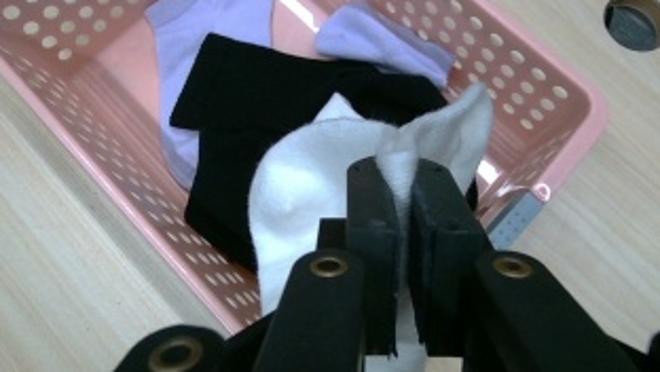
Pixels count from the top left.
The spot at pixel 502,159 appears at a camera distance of 300 millimeters.
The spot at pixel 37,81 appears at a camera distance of 266 millimeters.
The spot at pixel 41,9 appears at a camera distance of 280 millimeters.
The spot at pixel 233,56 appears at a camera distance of 318 millimeters.
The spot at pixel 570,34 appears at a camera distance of 318 millimeters.
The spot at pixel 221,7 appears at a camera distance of 332 millimeters.
